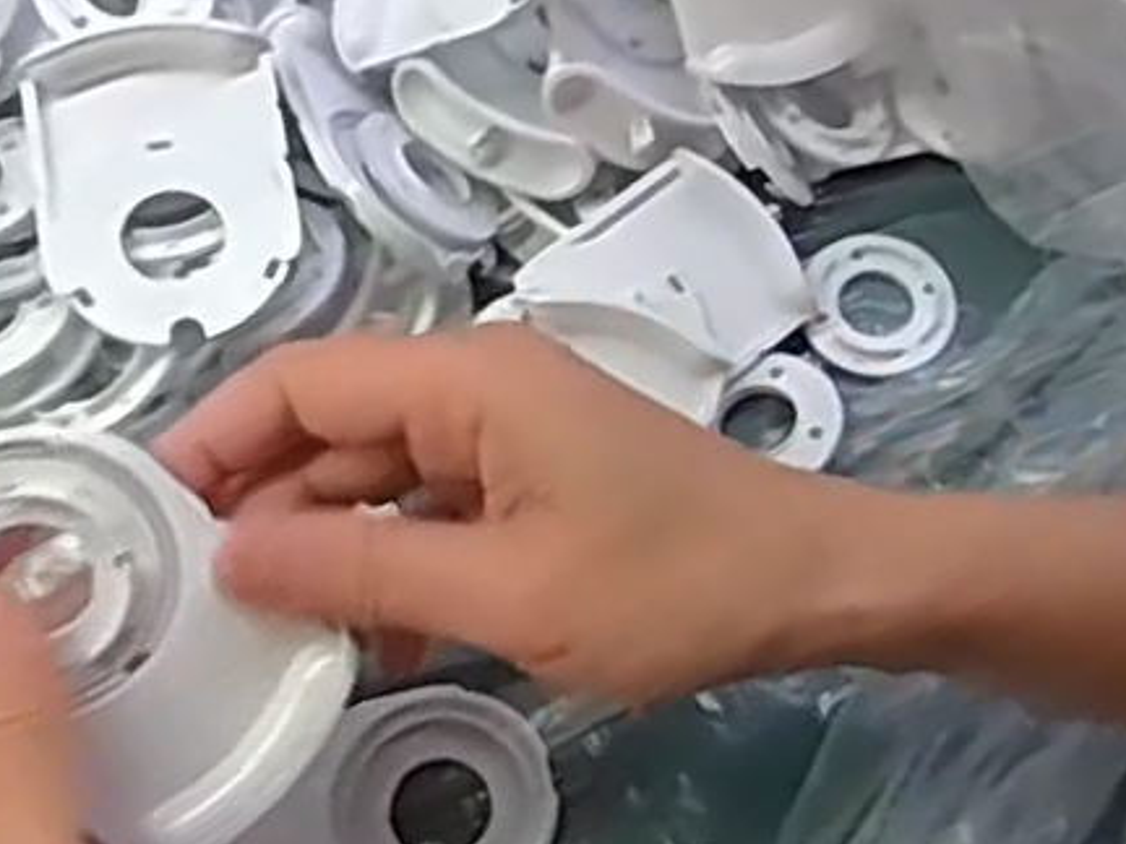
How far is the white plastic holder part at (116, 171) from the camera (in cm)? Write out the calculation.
Edge pixels: (160, 21), (160, 344)
Actual span ~ 7.9 cm
Span in pixels = 344 - 21 = 323 px
Focal length ~ 1590 px
Distance = focal length * actual span / span in pixels = 1590 * 7.9 / 323 = 38.9 cm
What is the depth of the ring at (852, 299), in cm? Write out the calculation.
Edge pixels: (814, 305), (959, 305)
Actual span ~ 4.1 cm
Span in pixels = 959 - 814 = 145 px
Distance = focal length * actual span / span in pixels = 1590 * 4.1 / 145 = 45.0 cm
